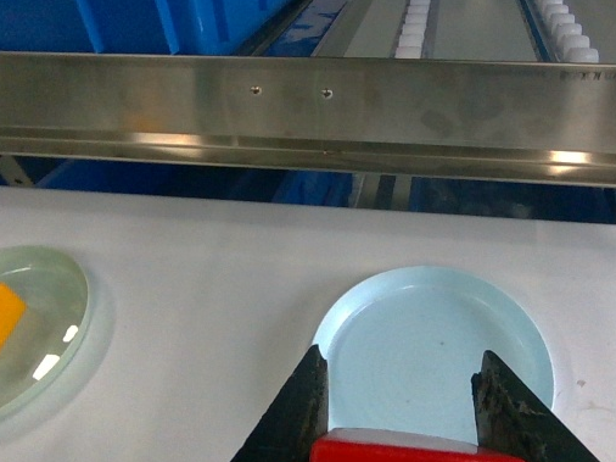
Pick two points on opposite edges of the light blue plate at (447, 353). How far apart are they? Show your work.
Real size ≈ 18.4 cm
Edge pixels: (314, 339), (550, 365)
Apparent size = √((550 - 314)² + (365 - 339)²) = 237 px
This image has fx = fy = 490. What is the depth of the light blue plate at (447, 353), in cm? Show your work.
Distance from the camera = focal length × real size / apparent size = 490 × 18.4 / 237 = 38.0 cm
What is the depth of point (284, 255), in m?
0.476
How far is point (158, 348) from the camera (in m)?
0.411
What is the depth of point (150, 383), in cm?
39.0
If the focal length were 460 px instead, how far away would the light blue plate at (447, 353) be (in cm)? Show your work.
Distance from the camera = focal length × real size / apparent size = 460 × 18.4 / 237 = 35.7 cm
